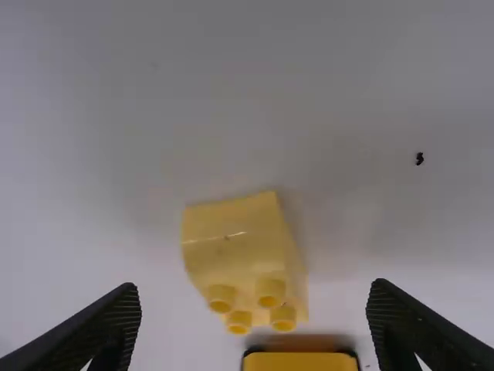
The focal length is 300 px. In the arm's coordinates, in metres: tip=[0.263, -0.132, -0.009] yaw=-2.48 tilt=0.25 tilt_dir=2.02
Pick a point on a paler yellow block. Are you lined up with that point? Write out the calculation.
Paler yellow block: at (238, 255)
Where the gripper would land: (255, 297)
Gap right in the image ≈ -0.006 m
Gap up in the image ≈ 0.016 m
Image right, in the arm's axes = (cos(yaw), sin(yaw)) = (cos(-2.48), sin(-2.48)) = (-0.789, -0.614)
Image up, in the arm's axes = (-sin(yaw), cos(yaw)) = (0.614, -0.789)
Move = gap right × image right + gap up × image up = -0.006 × (-0.789, -0.614) + 0.016 × (0.614, -0.789) = (0.015, -0.009) m
Goal = tip + move = (0.263, -0.132) + (0.015, -0.009) = (0.278, -0.141) m
Distance to move = √(0.015² + (-0.009)²) = 0.017 m
Lined up (within 0.02 m)? 0.017 < 0.02, so yes
